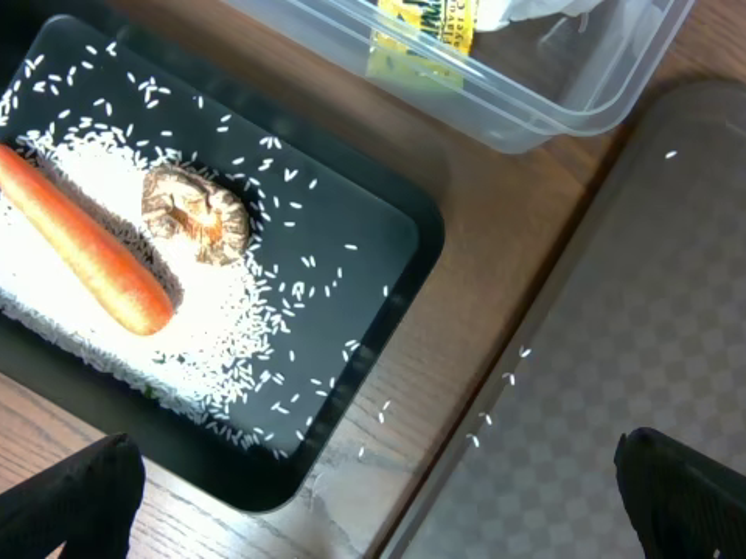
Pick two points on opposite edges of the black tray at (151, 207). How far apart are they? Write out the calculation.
Actual span ≈ 20.2 cm
Edges: (43, 395), (226, 77)
Apparent span = √((226 − 43)² + (395 − 77)²) = 367 px
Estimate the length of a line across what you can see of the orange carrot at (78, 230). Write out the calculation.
Actual span ≈ 2.4 cm
Edges: (57, 252), (91, 218)
Apparent span = √((91 − 57)² + (252 − 218)²) = 48 px
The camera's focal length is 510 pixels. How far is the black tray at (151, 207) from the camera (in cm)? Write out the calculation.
Distance from the camera = focal length × actual span / apparent span = 510 × 20.2 / 367 = 28.1 cm
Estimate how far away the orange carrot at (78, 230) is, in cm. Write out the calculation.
Distance from the camera = focal length × actual span / apparent span = 510 × 2.4 / 48 = 25.5 cm
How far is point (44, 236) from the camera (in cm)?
26.6
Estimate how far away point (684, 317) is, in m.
0.291
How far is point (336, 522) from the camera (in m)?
0.298
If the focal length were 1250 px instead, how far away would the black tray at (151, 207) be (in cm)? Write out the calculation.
Distance from the camera = focal length × actual span / apparent span = 1250 × 20.2 / 367 = 68.8 cm
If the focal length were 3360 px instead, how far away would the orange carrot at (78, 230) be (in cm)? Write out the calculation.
Distance from the camera = focal length × actual span / apparent span = 3360 × 2.4 / 48 = 168.0 cm
